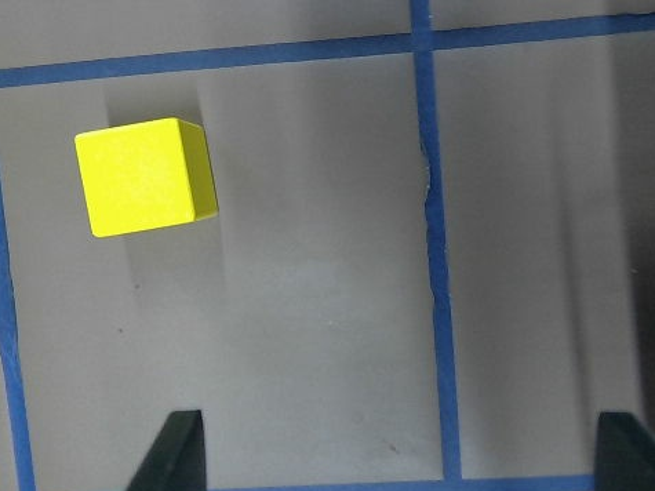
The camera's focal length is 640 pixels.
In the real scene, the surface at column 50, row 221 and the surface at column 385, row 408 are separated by twenty-one centimetres, point to point.
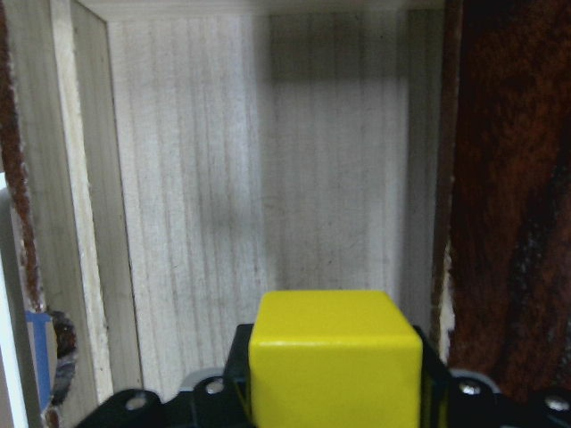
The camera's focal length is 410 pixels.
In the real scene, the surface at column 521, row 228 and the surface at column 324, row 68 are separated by thirteen centimetres, point to point.
